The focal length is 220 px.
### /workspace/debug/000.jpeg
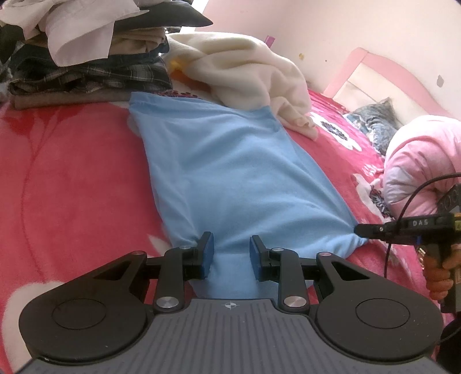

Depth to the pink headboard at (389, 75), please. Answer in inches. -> Approximately 38.9 in.
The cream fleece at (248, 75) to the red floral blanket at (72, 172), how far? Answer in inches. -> Approximately 13.2 in.
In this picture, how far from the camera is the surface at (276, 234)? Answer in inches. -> Approximately 6.8 in.
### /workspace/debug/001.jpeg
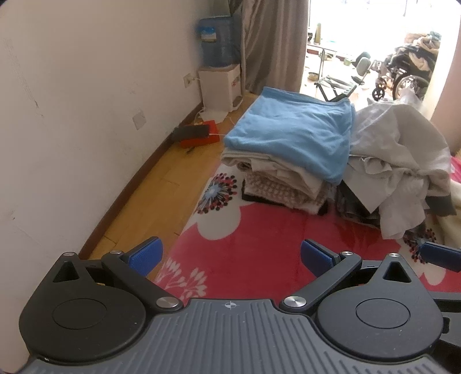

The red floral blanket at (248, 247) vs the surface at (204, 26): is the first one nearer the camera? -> Yes.
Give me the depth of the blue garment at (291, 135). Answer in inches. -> Approximately 14.5 in.
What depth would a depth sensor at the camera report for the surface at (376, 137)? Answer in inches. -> Approximately 13.5 in.
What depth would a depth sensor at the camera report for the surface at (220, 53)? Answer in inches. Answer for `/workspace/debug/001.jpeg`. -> Approximately 49.0 in.
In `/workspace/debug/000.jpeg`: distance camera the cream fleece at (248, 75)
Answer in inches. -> Approximately 14.1 in.
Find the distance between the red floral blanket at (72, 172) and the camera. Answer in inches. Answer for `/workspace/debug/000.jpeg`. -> Approximately 5.7 in.
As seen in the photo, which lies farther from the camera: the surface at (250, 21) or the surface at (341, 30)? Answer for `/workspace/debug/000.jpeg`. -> The surface at (250, 21).
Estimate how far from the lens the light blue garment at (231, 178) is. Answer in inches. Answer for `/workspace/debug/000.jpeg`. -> Approximately 8.2 in.
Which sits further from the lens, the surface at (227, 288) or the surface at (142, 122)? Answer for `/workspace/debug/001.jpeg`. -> The surface at (142, 122).
